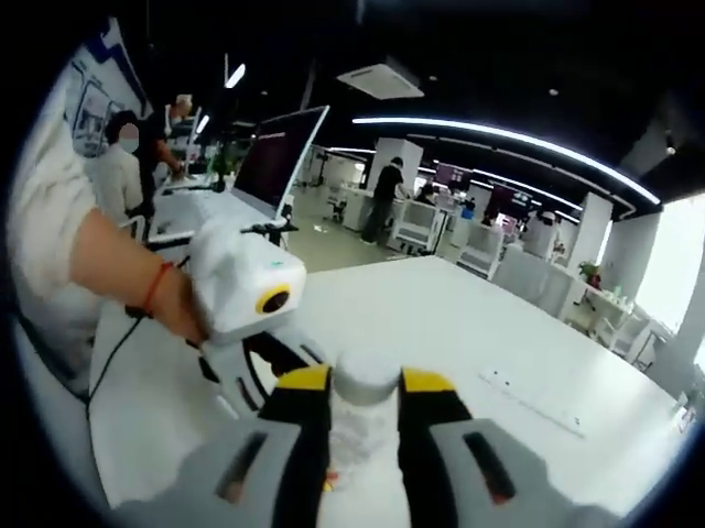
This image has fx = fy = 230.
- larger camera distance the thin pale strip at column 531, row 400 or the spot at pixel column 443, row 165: The spot at pixel column 443, row 165.
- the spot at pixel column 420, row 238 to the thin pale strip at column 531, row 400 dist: 2.61 m.
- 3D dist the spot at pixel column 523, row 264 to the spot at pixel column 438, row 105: 3.46 m.
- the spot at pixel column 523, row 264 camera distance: 1.02 m.
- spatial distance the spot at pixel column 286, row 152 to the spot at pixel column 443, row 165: 3.46 m.
